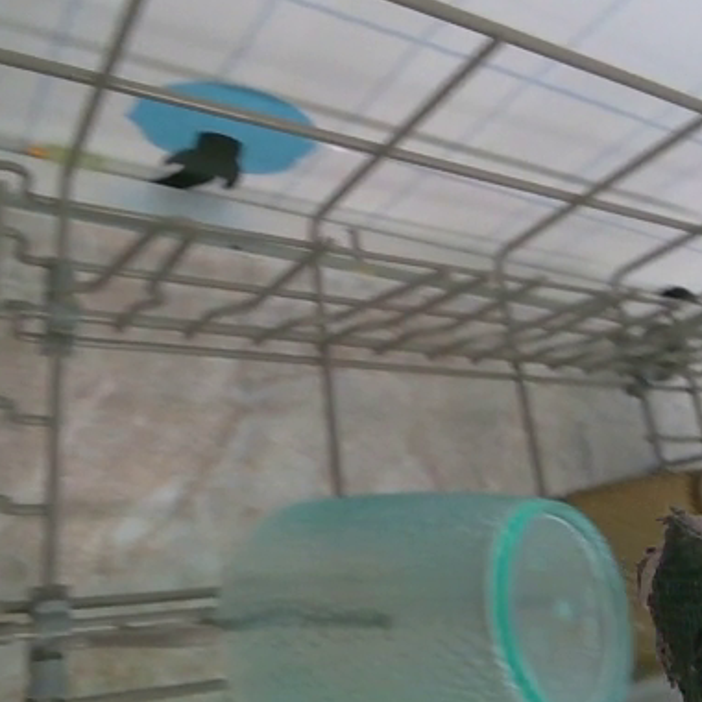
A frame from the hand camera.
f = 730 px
* **the dish rack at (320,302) range from camera (centimeters):** 35.6
* **side shift to align with the dish rack (centimeters; count left as positive):** -0.8
